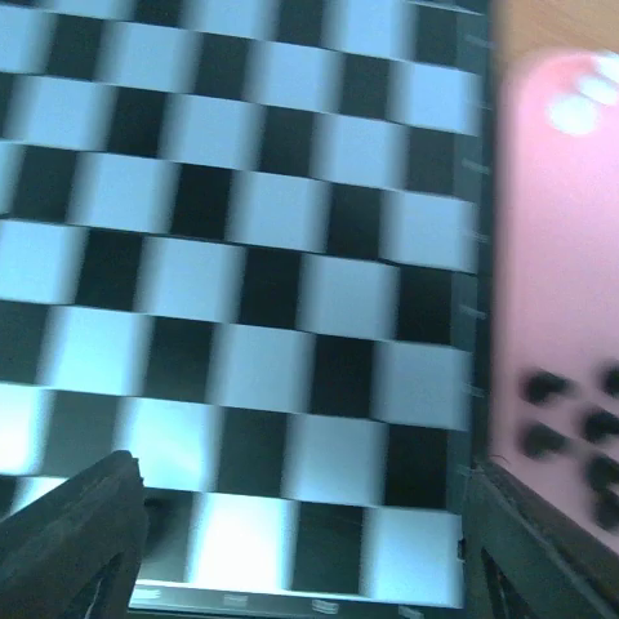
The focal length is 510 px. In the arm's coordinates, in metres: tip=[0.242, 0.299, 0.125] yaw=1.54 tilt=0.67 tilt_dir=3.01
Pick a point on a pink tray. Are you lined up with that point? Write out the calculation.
Pink tray: at (601, 283)
Where the gripper would land if it went straight down: (287, 454)
Offset right in the image ≈ 0.143 m
Offset up in the image ≈ 0.074 m
Image right, in the arm's axes = (cos(yaw), sin(yaw)) = (cos(1.54), sin(1.54)) = (0.031, 1.000)
Image up, in the arm's axes = (-sin(yaw), cos(yaw)) = (-1.000, 0.031)
Move = offset right * image right + offset up * image up = 0.143 * (0.031, 1.000) + 0.074 * (-1.000, 0.031) = (-0.070, 0.145) m
Goal = tip + move = (0.242, 0.299) + (-0.070, 0.145) = (0.172, 0.444) m
Distance to move = sqrt((-0.070)^2 + 0.145^2) = 0.161 m
Lined up (within 0.02 m)? 0.161 >= 0.02, so no
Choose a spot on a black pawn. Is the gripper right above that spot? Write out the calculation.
Black pawn: at (540, 386)
Where the gripper would land if it went straight down: (287, 454)
Offset right in the image ≈ 0.105 m
Offset up in the image ≈ 0.027 m
Image right, in the arm's axes = (cos(yaw), sin(yaw)) = (cos(1.54), sin(1.54)) = (0.031, 1.000)
Image up, in the arm's axes = (-sin(yaw), cos(yaw)) = (-1.000, 0.031)
Move = offset right * image right + offset up * image up = 0.105 * (0.031, 1.000) + 0.027 * (-1.000, 0.031) = (-0.024, 0.106) m
Goal = tip + move = (0.242, 0.299) + (-0.024, 0.106) = (0.218, 0.405) m
Distance to move = sqrt((-0.024)^2 + 0.106^2) = 0.109 m
Lined up (within 0.02 m)? 0.109 >= 0.02, so no
